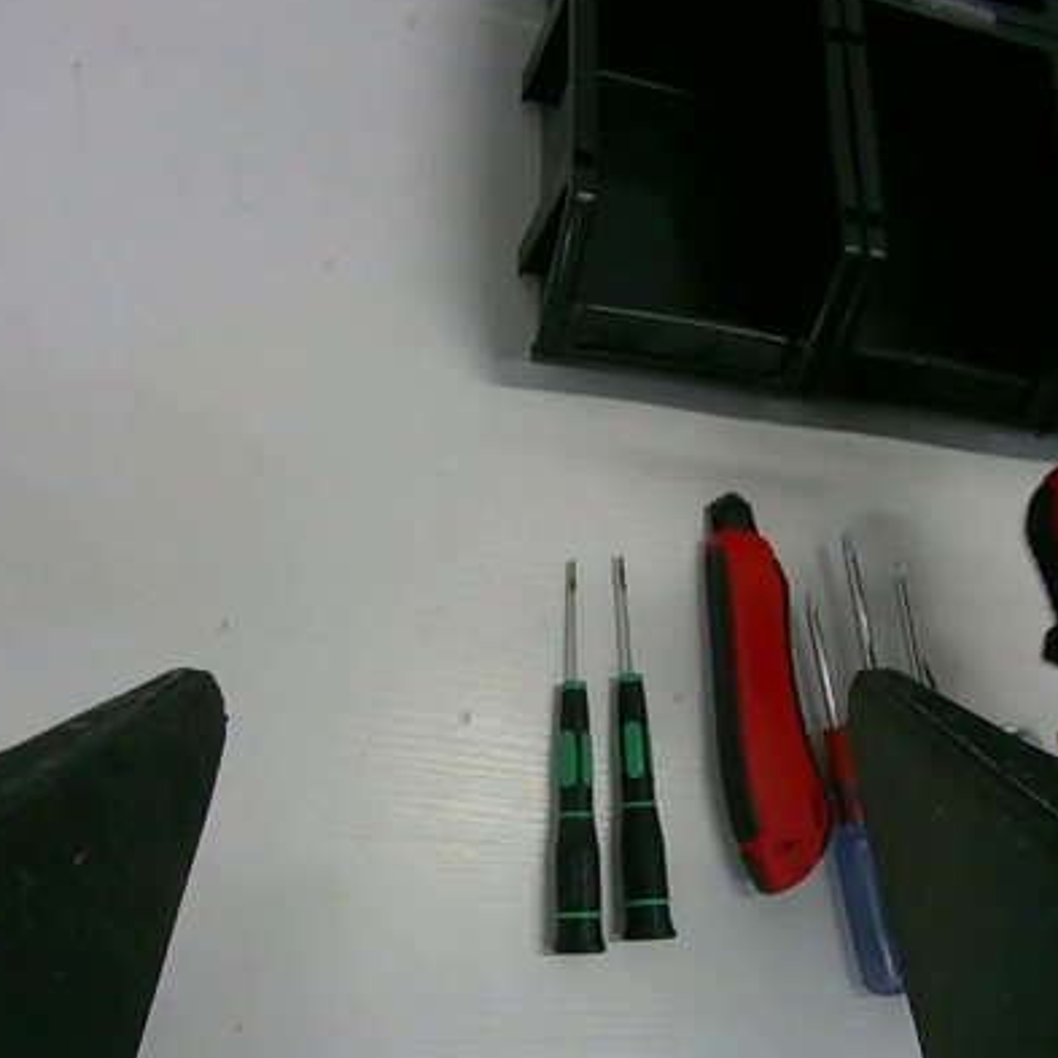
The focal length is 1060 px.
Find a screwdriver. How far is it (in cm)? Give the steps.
Location: (647, 911)
Endpoints: (617, 558), (649, 939)
Size in pixels = √((649 - 617)² + (939 - 558)²) = 382 px
Actual size ≈ 14.4 cm
Depth = focal length × actual size / size in pixels = 1060 × 14.4 / 382 = 40.0 cm
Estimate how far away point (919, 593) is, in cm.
46.2
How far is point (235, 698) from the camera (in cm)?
36.0
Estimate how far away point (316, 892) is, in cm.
35.1
